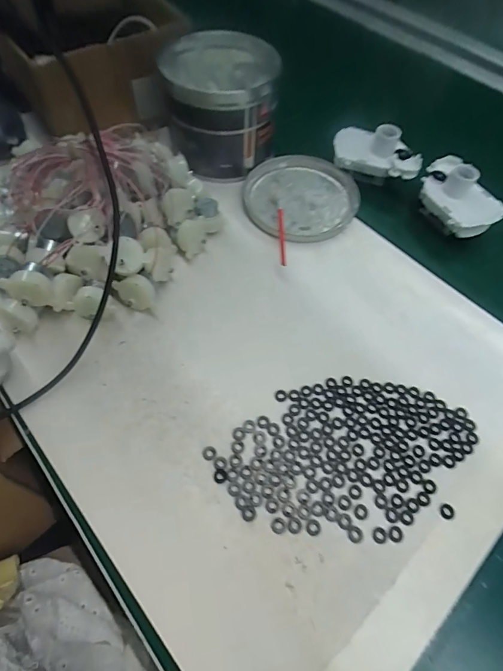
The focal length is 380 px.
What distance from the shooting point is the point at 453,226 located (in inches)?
15.58

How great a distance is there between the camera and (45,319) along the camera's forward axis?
34.0 cm

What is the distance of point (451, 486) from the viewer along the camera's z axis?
0.29 m

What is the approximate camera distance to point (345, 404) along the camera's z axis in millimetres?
317

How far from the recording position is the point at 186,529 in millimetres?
264

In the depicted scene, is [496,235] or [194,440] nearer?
[194,440]

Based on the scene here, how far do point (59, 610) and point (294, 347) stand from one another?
32.0 centimetres

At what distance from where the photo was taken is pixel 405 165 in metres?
0.43

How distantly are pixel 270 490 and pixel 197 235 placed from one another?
0.25 m

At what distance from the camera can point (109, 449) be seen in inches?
11.45

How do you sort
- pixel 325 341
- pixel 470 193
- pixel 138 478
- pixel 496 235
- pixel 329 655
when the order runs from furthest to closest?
pixel 496 235, pixel 470 193, pixel 325 341, pixel 138 478, pixel 329 655

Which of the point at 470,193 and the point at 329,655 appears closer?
the point at 329,655

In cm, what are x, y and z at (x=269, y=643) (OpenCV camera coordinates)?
(1.1, 19.2, 23.5)

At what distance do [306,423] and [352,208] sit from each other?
0.26 meters

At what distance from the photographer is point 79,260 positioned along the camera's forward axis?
336 mm

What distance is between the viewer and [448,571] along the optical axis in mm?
257

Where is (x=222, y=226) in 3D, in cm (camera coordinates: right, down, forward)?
(-3.1, -11.7, 40.3)

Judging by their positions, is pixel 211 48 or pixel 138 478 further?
pixel 211 48

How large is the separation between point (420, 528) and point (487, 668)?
83 millimetres

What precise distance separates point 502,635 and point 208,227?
400 millimetres

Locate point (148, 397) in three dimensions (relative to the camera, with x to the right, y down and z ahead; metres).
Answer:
(-0.086, 0.052, 0.313)

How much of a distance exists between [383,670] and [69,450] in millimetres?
256

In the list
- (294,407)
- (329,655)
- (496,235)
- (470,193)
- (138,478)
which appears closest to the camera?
(329,655)
